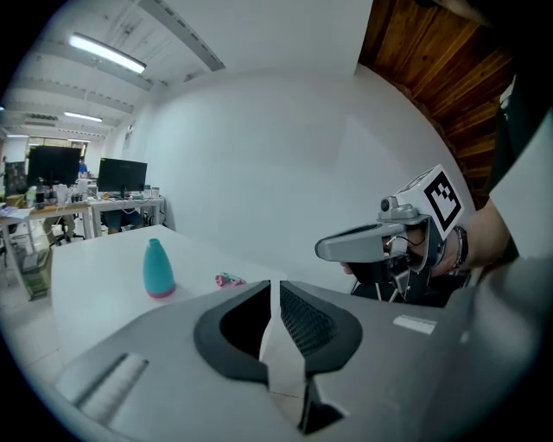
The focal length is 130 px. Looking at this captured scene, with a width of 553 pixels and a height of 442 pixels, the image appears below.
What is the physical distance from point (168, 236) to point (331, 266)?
123.8 centimetres

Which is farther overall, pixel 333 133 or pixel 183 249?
pixel 333 133

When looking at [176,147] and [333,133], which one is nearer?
[333,133]

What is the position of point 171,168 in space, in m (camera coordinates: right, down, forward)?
(-1.377, -0.661, 1.390)

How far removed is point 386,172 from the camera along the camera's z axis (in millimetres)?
881

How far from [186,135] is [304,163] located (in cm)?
149.6

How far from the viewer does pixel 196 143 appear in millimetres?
1253

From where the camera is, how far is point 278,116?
1.016 meters

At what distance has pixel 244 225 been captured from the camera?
1.242 m

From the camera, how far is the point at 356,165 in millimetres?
938

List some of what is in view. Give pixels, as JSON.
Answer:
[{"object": "bottle", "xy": [156, 271]}]

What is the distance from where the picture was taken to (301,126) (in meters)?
0.989

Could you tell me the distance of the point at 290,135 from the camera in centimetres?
102.0

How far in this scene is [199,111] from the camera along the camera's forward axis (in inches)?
47.08

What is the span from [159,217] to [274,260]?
161.8 centimetres

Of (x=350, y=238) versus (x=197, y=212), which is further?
(x=197, y=212)

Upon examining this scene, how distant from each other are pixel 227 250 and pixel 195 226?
0.499 meters

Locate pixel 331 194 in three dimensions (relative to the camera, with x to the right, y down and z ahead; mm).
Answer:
(457, -200, 1023)
